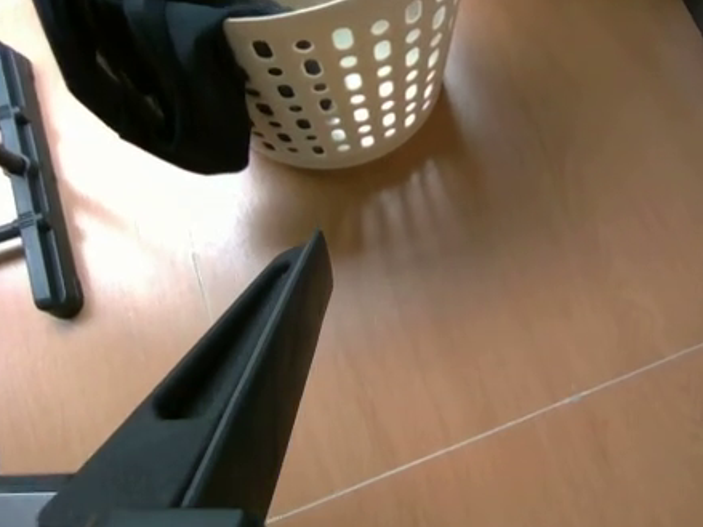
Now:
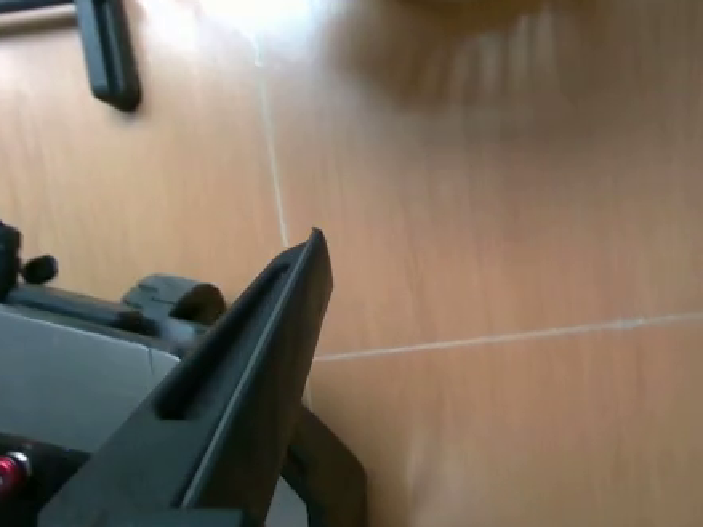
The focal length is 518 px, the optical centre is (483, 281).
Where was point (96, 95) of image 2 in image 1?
[40, 307]
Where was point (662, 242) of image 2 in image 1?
[577, 319]
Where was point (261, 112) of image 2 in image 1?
[200, 292]
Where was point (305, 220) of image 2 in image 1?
hidden
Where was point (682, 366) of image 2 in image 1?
[633, 425]
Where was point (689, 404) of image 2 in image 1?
[652, 461]
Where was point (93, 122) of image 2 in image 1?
[34, 334]
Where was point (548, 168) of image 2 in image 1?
[464, 282]
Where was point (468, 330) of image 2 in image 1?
[427, 445]
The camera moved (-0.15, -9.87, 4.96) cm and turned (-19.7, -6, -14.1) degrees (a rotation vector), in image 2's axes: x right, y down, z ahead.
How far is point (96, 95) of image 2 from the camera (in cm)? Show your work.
Same point in image 1: (40, 307)
Lens distortion: too large to triangulate
Depth ~ 58.2 cm
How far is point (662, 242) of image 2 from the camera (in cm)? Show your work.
Same point in image 1: (577, 319)
Lens distortion: small
Corrected for the turn = (577, 319) rotated by (19.7, 6, 14.1) degrees = (647, 168)
Parallax in y = 168 - 242 = -74 px
Pixels from centre = 168 - 281 = -113 px
Depth = (focal length * move down - pixels from centre * move ahead) / parallax = (518 * (-9.87) - (-113) * 4.96) / (-74) = (-5112.66 - (-560.48)) / (-74) = -4552.18 / (-74) = 61.5 cm
